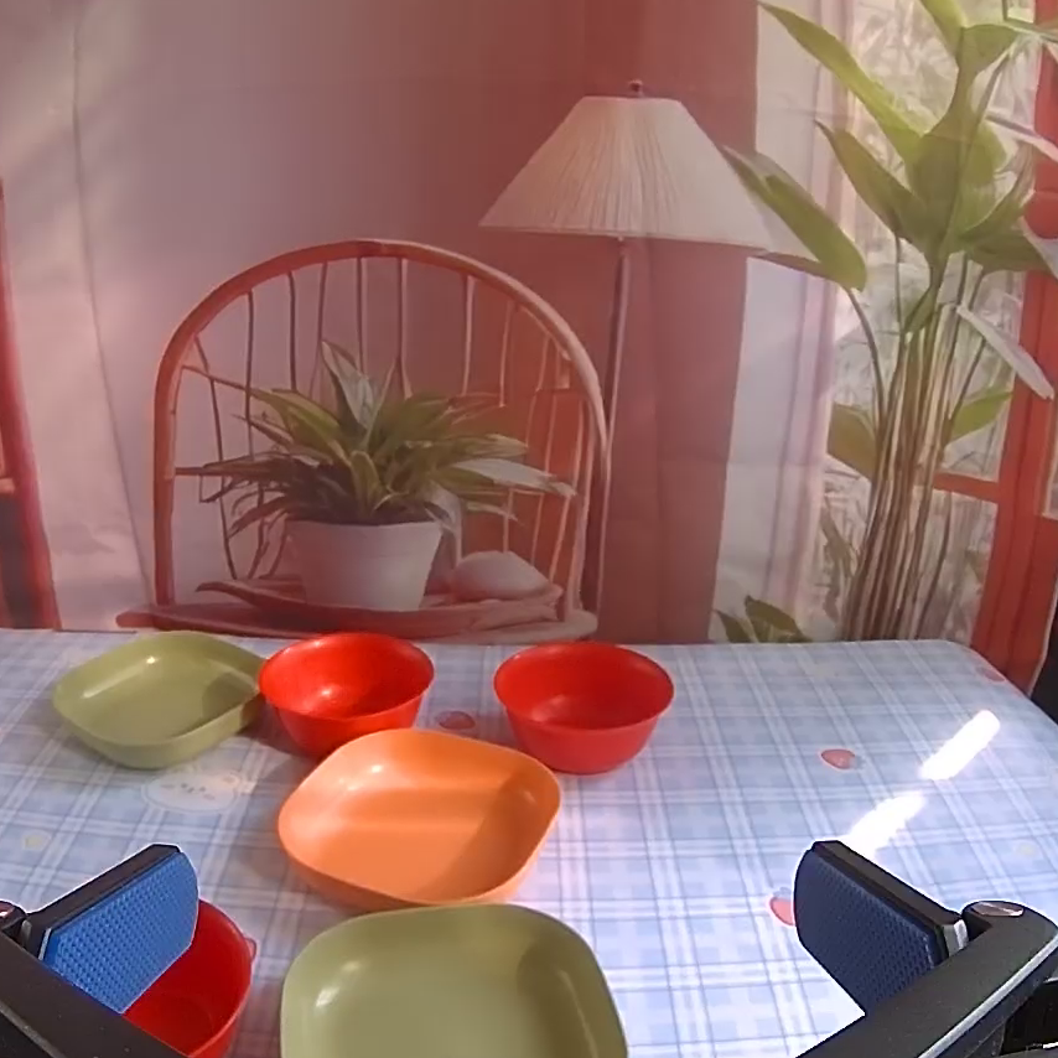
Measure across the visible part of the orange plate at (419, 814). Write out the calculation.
Real size ~ 15.7 cm
Edges: (279, 812), (557, 821)
Apparent size = sqrt((557 - 279)**2 + (821 - 812)**2) = 278 px
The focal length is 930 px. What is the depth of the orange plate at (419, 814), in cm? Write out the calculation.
Distance from the camera = focal length * real size / apparent size = 930 * 15.7 / 278 = 52.5 cm
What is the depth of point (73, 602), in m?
0.857
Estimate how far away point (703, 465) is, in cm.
81.3
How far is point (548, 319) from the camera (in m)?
0.745
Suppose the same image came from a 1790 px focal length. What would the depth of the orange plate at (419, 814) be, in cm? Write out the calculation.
Distance from the camera = focal length * real size / apparent size = 1790 * 15.7 / 278 = 101.1 cm
